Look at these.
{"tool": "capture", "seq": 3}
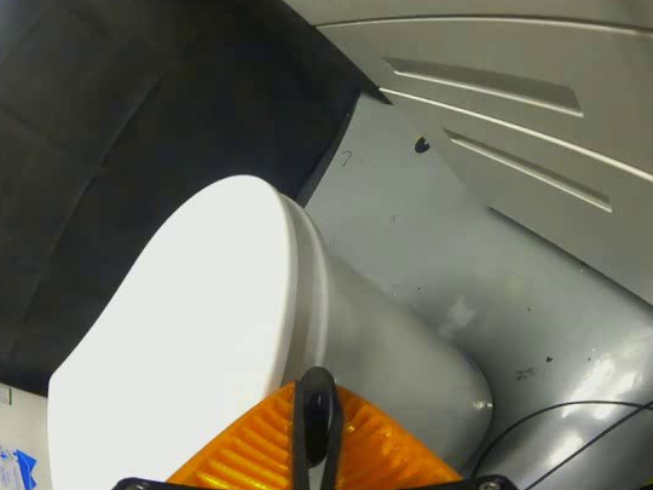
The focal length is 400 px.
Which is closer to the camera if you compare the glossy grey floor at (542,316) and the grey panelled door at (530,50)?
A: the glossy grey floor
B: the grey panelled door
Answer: B
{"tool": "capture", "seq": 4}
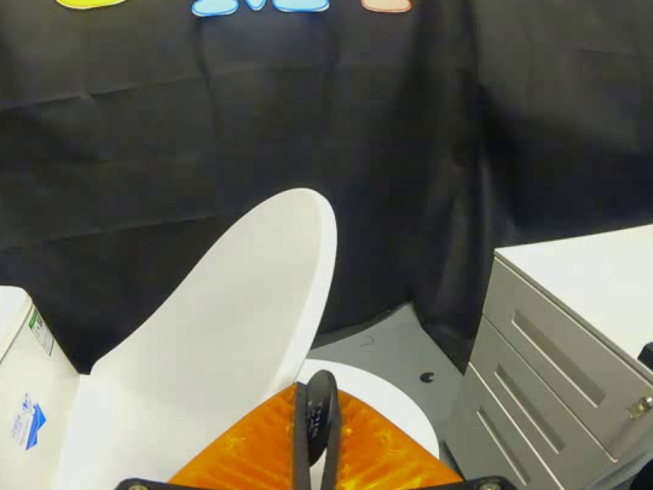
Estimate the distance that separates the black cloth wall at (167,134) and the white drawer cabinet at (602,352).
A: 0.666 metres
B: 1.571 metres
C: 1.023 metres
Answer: C
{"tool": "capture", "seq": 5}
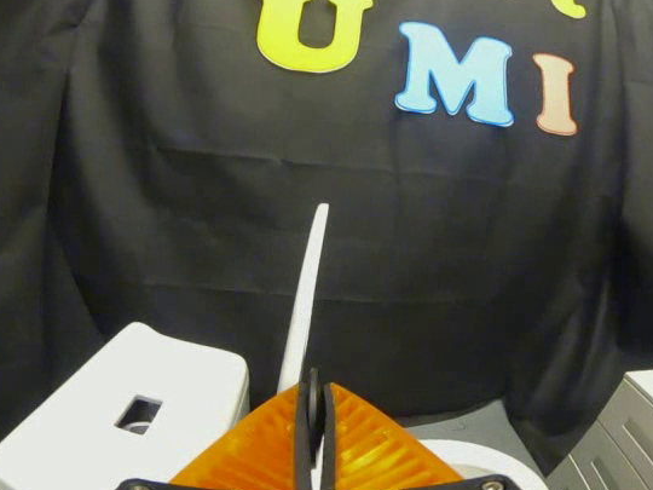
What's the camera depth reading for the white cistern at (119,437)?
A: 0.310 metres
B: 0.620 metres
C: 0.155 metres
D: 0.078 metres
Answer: A
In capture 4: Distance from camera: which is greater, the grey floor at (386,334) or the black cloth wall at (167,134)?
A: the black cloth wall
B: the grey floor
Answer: B
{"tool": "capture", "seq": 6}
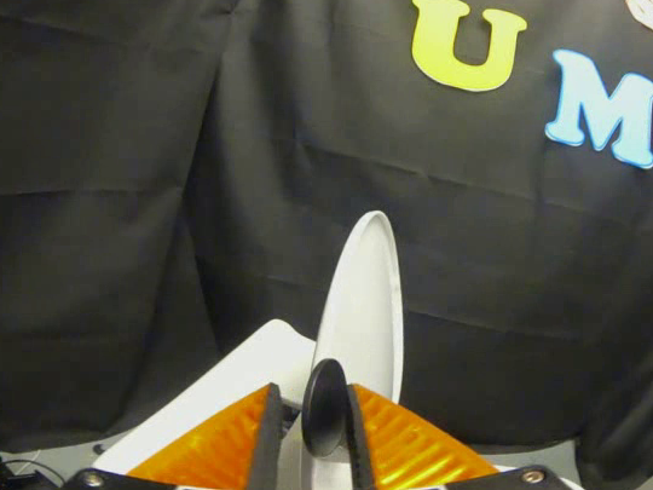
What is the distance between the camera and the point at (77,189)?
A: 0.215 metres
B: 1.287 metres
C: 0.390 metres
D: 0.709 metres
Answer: D
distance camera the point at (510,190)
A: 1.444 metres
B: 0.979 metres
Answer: B
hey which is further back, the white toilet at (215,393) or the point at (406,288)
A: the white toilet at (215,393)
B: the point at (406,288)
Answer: B
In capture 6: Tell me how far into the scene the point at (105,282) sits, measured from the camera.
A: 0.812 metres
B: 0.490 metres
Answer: A
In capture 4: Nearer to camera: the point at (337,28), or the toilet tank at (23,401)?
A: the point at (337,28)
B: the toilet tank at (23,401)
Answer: B
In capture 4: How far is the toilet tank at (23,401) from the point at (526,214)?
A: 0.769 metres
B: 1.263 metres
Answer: B
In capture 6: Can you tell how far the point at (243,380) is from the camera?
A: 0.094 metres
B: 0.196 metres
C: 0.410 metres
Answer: C
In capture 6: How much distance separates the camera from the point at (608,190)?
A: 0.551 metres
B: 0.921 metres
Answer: B
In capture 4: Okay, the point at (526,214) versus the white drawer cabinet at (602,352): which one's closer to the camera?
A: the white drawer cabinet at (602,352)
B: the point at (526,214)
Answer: A
